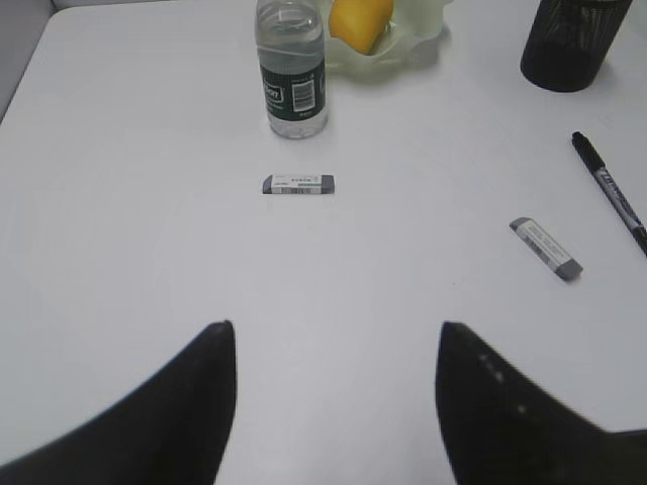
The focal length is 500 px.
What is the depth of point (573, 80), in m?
0.510
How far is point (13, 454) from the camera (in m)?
0.321
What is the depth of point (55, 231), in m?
0.428
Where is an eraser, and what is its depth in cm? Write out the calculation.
Pixel: (277, 184)
Edge pixels: (263, 184), (334, 184)
Span in pixels = 334 − 263 = 71 px
Physical span ≈ 6.4 cm
Distance from the camera = focal length × physical span ÷ span in pixels = 500 × 6.4 ÷ 71 = 45.1 cm
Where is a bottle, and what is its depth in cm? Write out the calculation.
Pixel: (288, 24)
Edge pixels: (261, 70), (324, 67)
Span in pixels = √((324 − 261)² + (70 − 67)²) = 63 px
Physical span ≈ 5.5 cm
Distance from the camera = focal length × physical span ÷ span in pixels = 500 × 5.5 ÷ 63 = 43.7 cm
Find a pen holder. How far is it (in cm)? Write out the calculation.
Pixel: (571, 35)
Edge pixels: (533, 26), (607, 50)
Span in pixels = √((607 − 533)² + (50 − 26)²) = 78 px
Physical span ≈ 7.3 cm
Distance from the camera = focal length × physical span ÷ span in pixels = 500 × 7.3 ÷ 78 = 46.8 cm
